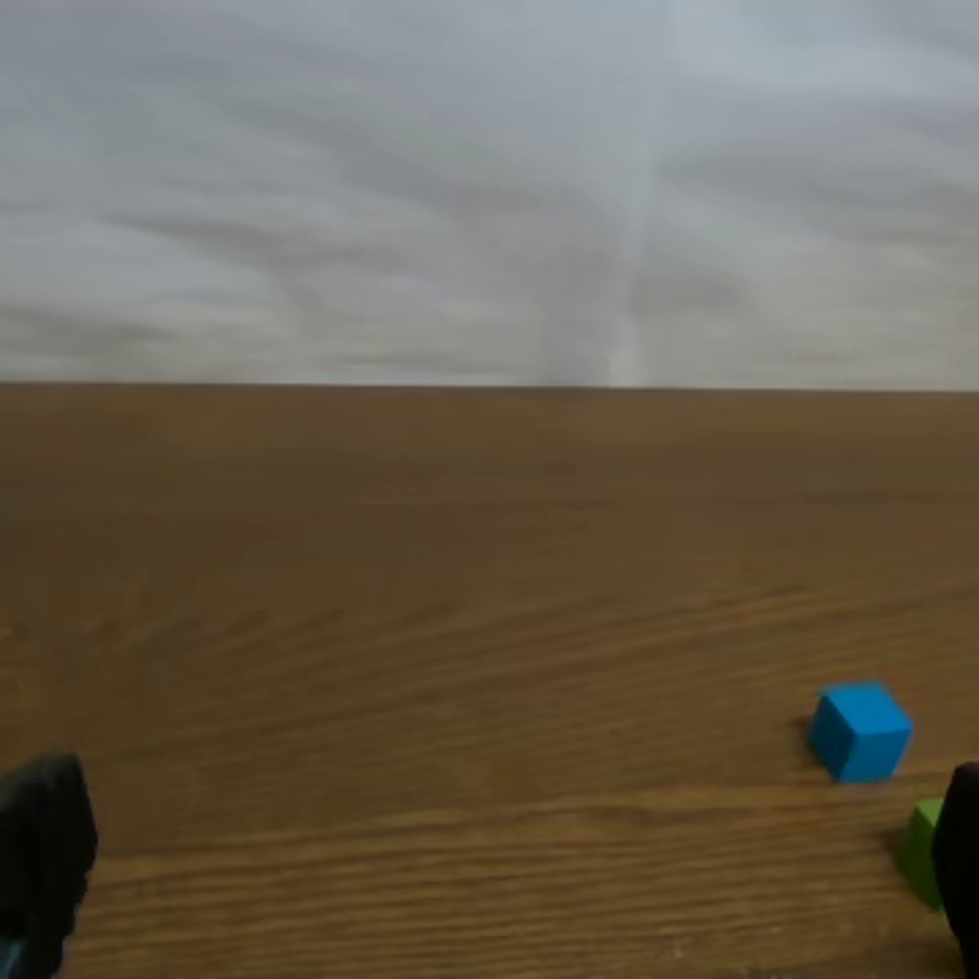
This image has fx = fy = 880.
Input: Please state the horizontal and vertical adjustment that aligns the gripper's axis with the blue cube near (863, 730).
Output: right: 13 centimetres and down: 16 centimetres
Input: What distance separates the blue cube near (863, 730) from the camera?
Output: around 34 centimetres
